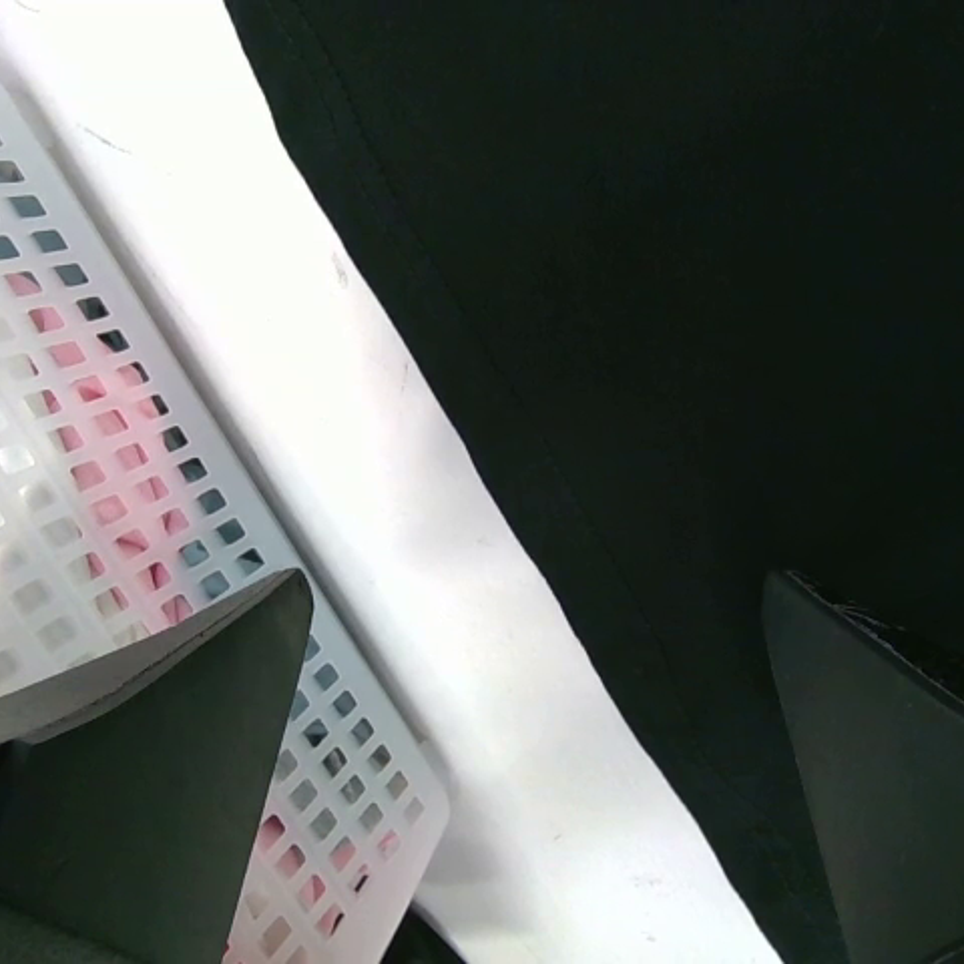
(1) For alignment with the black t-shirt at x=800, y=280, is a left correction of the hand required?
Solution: no
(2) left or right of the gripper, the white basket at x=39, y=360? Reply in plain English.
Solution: The white basket at x=39, y=360 lies to the gripper's left.
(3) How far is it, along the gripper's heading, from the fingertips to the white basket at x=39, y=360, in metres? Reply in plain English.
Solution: Measured along the approach axis, the fingertips are short of the white basket at x=39, y=360 by 0.073 m.
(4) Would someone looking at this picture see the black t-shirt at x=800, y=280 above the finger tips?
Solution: Yes.
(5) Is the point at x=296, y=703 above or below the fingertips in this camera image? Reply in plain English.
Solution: The point at x=296, y=703 appears below the fingertips in the camera image.
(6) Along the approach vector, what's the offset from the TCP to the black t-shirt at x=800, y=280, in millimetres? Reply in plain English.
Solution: The fingertips would come level with the black t-shirt at x=800, y=280 after a forward move of 21 mm.
